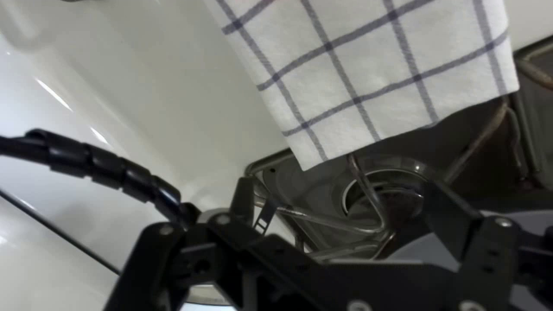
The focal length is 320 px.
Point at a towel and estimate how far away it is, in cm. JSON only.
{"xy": [371, 65], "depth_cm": 18.7}
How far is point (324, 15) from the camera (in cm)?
17.6
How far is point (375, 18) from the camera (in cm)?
17.1
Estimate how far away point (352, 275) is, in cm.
8.3
